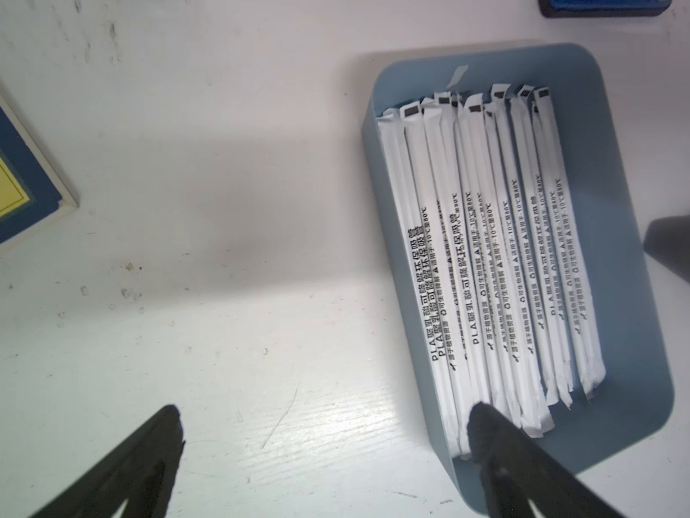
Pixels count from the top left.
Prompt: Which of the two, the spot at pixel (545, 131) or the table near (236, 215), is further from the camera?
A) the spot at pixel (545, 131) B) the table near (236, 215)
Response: A

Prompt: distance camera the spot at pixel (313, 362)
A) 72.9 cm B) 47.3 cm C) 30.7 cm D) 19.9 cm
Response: D

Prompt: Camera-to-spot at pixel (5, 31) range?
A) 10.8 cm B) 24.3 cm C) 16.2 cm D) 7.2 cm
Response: C

